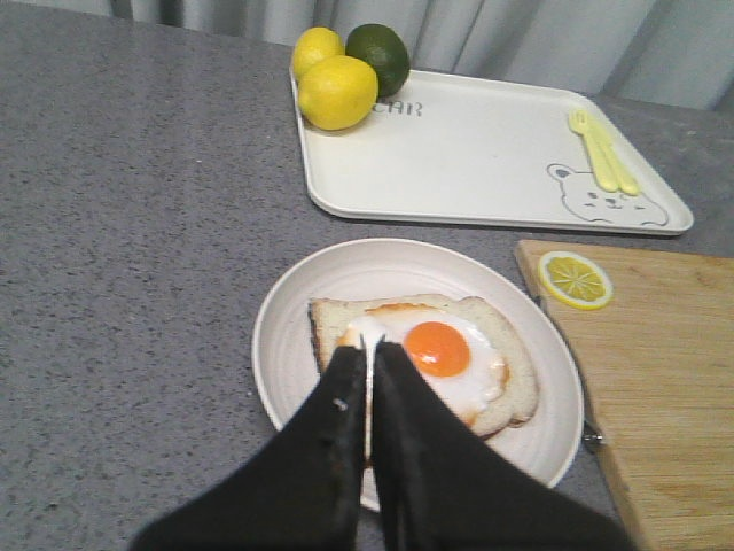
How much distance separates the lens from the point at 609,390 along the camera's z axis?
367 millimetres

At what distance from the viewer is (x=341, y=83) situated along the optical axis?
1.669ft

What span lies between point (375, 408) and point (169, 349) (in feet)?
0.822

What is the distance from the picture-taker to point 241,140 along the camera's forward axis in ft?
1.640

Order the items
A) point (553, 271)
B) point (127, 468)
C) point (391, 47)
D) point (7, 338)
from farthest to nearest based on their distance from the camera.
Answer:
point (391, 47)
point (553, 271)
point (7, 338)
point (127, 468)

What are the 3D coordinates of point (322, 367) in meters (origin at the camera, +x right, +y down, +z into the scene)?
(-0.026, 0.068, 0.324)

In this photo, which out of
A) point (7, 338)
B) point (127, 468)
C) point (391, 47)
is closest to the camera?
point (127, 468)

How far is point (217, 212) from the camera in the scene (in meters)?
0.424

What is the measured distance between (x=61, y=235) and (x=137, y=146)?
11.8cm

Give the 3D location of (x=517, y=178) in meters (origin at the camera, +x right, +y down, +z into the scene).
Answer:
(0.149, -0.071, 0.559)

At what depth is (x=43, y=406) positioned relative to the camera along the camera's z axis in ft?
0.942

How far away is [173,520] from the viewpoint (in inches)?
2.39

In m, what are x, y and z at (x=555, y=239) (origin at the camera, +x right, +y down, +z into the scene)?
(0.167, -0.010, 0.502)

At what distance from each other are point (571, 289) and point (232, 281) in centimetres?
25.2

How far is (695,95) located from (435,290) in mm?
644

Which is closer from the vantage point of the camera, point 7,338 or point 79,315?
point 7,338

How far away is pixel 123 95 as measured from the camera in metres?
0.513

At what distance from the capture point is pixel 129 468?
0.274 metres

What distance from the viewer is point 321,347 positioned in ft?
1.087

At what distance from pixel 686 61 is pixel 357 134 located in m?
0.537

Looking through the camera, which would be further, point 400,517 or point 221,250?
point 221,250

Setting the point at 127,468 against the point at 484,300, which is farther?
the point at 484,300

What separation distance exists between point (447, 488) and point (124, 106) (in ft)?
1.683
